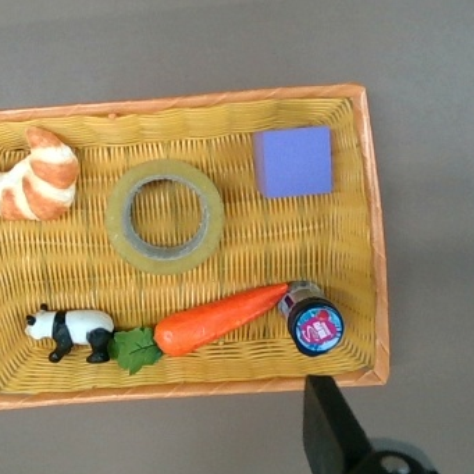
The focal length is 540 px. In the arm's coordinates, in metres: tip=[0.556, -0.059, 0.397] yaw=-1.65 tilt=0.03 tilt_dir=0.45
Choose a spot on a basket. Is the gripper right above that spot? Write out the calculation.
Basket: pixel (15, 266)
Where the gripper would land: (177, 240)
Offset right in the image ~ -0.169 m
Offset up in the image ~ -0.023 m
Image right, in the arm's axes = (cos(yaw), sin(yaw)) = (cos(-1.65), sin(-1.65)) = (-0.079, -0.997)
Image up, in the arm's axes = (-sin(yaw), cos(yaw)) = (0.997, -0.079)
Move = offset right * image right + offset up * image up = -0.169 * (-0.079, -0.997) + (-0.023) * (0.997, -0.079) = (-0.010, 0.170) m
Target = tip + move = (0.556, -0.059) + (-0.010, 0.170) = (0.546, 0.111) m
Length of the move = sqrt((-0.010)**2 + 0.170**2) = 0.170 m
Lined up (within 0.02 m)? 0.170 >= 0.02, so no
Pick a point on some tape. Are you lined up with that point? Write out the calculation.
Tape: pixel (152, 259)
Where the gripper would land: (177, 240)
Offset right in the image ~ -0.023 m
Offset up in the image ~ -0.012 m
Image right, in the arm's axes = (cos(yaw), sin(yaw)) = (cos(-1.65), sin(-1.65)) = (-0.079, -0.997)
Image up, in the arm's axes = (-sin(yaw), cos(yaw)) = (0.997, -0.079)
Move = offset right * image right + offset up * image up = -0.023 * (-0.079, -0.997) + (-0.012) * (0.997, -0.079) = (-0.010, 0.024) m
Target = tip + move = (0.556, -0.059) + (-0.010, 0.024) = (0.546, -0.035) m
Length of the move = sqrt((-0.010)**2 + 0.024**2) = 0.026 m
Lined up (within 0.02 m)? 0.026 >= 0.02, so no
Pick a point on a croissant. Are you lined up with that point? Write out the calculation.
Croissant: pixel (38, 189)
Where the gripper would land: (177, 240)
Offset right in the image ~ -0.129 m
Offset up in the image ~ 0.058 m
Image right, in the arm's axes = (cos(yaw), sin(yaw)) = (cos(-1.65), sin(-1.65)) = (-0.079, -0.997)
Image up, in the arm's axes = (-sin(yaw), cos(yaw)) = (0.997, -0.079)
Move = offset right * image right + offset up * image up = -0.129 * (-0.079, -0.997) + 0.058 * (0.997, -0.079) = (0.068, 0.124) m
Target = tip + move = (0.556, -0.059) + (0.068, 0.124) = (0.624, 0.065) m
Length of the move = sqrt(0.068**2 + 0.124**2) = 0.141 m
Lined up (within 0.02 m)? 0.141 >= 0.02, so no
